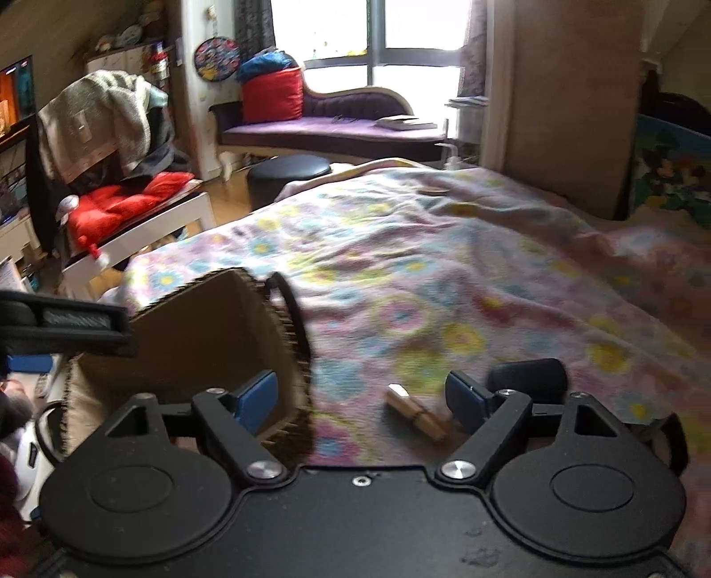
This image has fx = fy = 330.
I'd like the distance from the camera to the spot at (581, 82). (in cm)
Roughly 54.7 centimetres.

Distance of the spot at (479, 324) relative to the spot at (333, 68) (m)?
They're about 2.214 metres apart.

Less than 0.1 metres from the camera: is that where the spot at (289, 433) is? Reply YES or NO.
NO

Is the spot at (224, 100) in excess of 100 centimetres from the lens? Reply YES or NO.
YES

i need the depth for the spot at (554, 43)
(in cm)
The camera is 53.2 centimetres from the spot at (554, 43).

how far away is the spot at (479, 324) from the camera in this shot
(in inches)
The camera is 14.9 inches from the spot at (479, 324).

